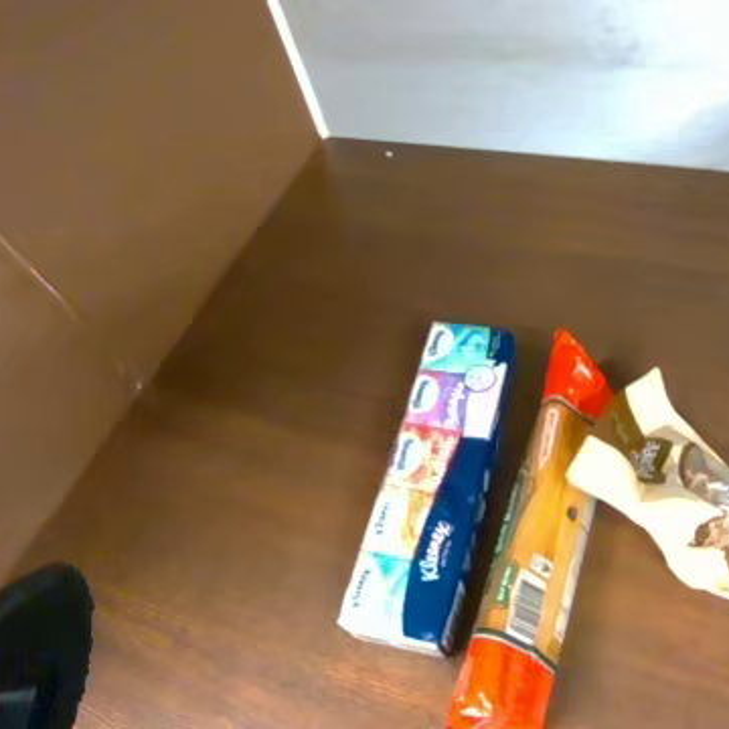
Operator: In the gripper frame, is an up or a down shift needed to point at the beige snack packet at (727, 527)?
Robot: down
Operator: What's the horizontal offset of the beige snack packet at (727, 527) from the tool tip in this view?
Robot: 192 millimeters to the right
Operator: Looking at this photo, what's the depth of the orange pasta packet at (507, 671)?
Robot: 406 millimeters
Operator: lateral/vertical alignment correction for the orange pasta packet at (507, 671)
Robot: 34 millimeters to the right and 277 millimeters down
